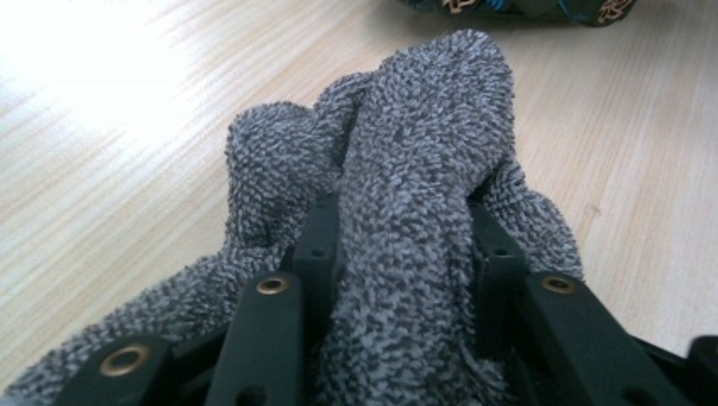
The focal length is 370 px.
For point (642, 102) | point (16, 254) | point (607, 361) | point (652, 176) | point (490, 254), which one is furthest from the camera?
point (642, 102)

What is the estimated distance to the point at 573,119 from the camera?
15.7cm

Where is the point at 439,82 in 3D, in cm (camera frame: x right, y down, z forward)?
(2.0, -3.1, 9.4)

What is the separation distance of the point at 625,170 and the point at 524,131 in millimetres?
41

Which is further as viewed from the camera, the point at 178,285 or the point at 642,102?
the point at 642,102

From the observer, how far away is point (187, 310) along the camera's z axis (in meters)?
0.080

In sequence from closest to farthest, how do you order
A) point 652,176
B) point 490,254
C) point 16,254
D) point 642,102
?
point 490,254 → point 16,254 → point 652,176 → point 642,102

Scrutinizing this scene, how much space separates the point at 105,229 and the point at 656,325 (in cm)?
18.1

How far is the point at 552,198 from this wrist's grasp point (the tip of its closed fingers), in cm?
6.6

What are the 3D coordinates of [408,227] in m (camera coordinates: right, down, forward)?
(0.010, 0.005, 0.071)

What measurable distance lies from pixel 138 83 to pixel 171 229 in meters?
0.081

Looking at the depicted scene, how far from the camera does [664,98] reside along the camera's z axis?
0.543 ft

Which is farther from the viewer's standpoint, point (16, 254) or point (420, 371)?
point (16, 254)

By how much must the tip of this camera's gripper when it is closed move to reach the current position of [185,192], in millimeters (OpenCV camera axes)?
(-73, -12, 20)

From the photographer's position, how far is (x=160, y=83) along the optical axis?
0.164 meters

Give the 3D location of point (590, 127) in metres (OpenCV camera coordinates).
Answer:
(0.098, -0.032, 0.155)

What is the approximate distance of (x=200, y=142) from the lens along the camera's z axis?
14.6 centimetres

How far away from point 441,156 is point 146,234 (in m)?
0.103

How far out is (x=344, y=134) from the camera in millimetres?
102

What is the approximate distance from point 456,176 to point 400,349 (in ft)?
0.128

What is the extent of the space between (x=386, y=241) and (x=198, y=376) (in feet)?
0.132

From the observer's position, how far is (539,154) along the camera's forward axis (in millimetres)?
146

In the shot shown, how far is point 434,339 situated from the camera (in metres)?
0.063

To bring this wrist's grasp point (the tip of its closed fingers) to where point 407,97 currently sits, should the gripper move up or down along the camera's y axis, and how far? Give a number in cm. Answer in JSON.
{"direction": "up", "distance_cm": 3.4}

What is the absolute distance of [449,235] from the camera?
7.3 cm

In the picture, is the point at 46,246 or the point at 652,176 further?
the point at 652,176

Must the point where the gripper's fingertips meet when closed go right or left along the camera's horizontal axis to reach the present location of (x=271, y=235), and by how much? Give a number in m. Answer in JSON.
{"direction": "left", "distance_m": 0.033}
